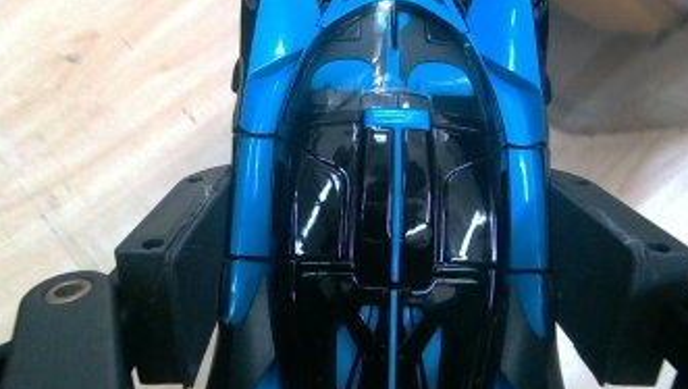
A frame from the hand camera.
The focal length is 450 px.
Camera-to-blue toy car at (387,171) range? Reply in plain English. Seen from the camera, the blue toy car at (387,171) lies at a depth of 7.3 cm.
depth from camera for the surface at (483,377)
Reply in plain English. The image puts the surface at (483,377) at a depth of 7.4 cm.
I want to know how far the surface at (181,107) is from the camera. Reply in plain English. From the viewpoint of this photo, the surface at (181,107) is 25.9 cm away.
